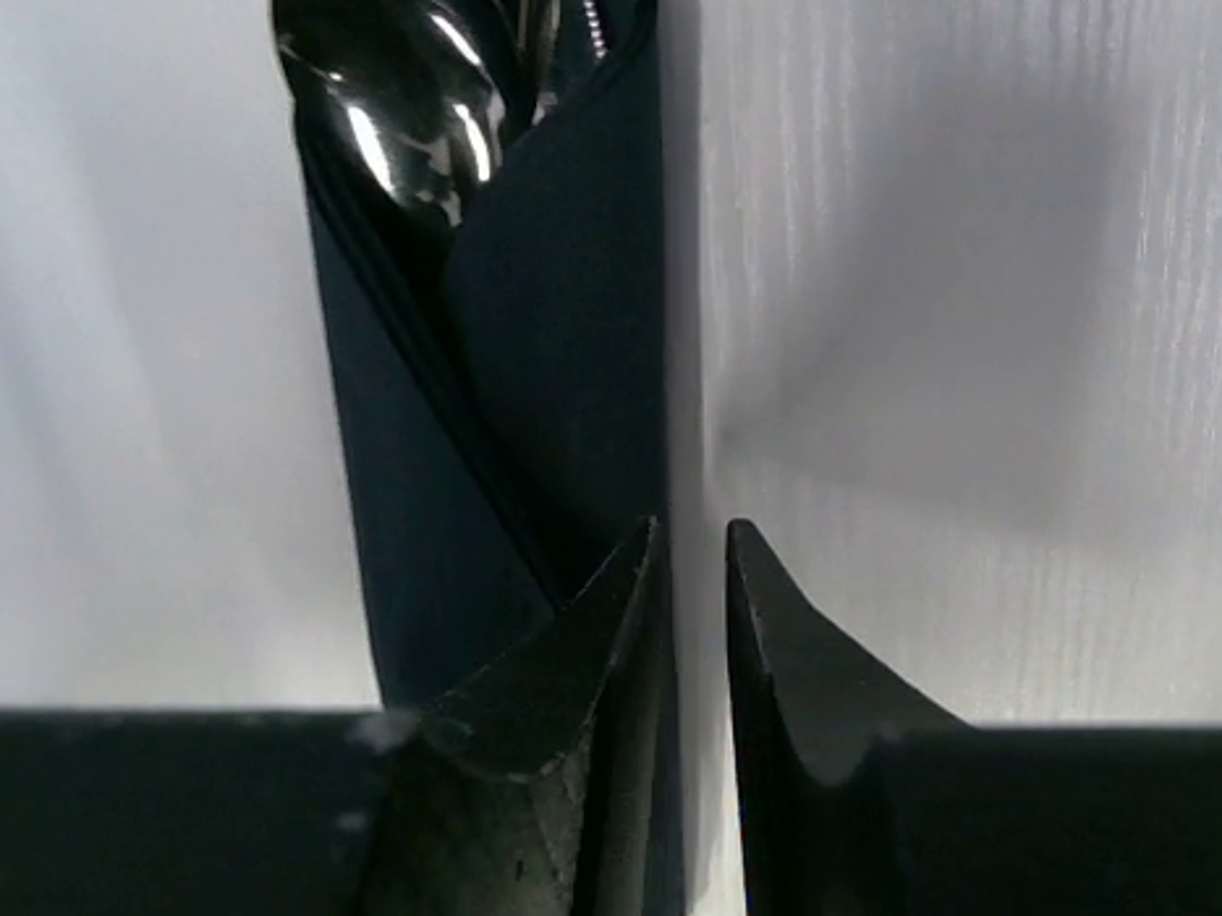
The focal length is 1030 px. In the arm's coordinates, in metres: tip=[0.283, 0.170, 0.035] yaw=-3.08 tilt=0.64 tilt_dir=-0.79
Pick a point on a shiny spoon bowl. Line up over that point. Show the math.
Shiny spoon bowl: at (393, 35)
Where the gripper would land: (755, 478)
Gap right in the image ~ -0.049 m
Gap up in the image ~ 0.068 m
Image right, in the arm's axes = (cos(yaw), sin(yaw)) = (cos(-3.08), sin(-3.08)) = (-0.998, -0.062)
Image up, in the arm's axes = (-sin(yaw), cos(yaw)) = (0.062, -0.998)
Move = gap right * image right + gap up * image up = -0.049 * (-0.998, -0.062) + 0.068 * (0.062, -0.998) = (0.053, -0.065) m
Target = tip + move = (0.283, 0.170) + (0.053, -0.065) = (0.336, 0.105) m
Length of the move = sqrt(0.053**2 + (-0.065)**2) = 0.084 m
Already lined up (within 0.02 m)? 0.084 >= 0.02, so no
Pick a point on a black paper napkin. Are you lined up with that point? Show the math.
Black paper napkin: at (498, 370)
Where the gripper would land: (755, 478)
Gap right in the image ~ -0.032 m
Gap up in the image ~ 0.022 m
Image right, in the arm's axes = (cos(yaw), sin(yaw)) = (cos(-3.08), sin(-3.08)) = (-0.998, -0.062)
Image up, in the arm's axes = (-sin(yaw), cos(yaw)) = (0.062, -0.998)
Move = gap right * image right + gap up * image up = -0.032 * (-0.998, -0.062) + 0.022 * (0.062, -0.998) = (0.033, -0.020) m
Target = tip + move = (0.283, 0.170) + (0.033, -0.020) = (0.316, 0.150) m
Length of the move = sqrt(0.033**2 + (-0.020)**2) = 0.039 m
Lined up (within 0.02 m)? 0.039 >= 0.02, so no
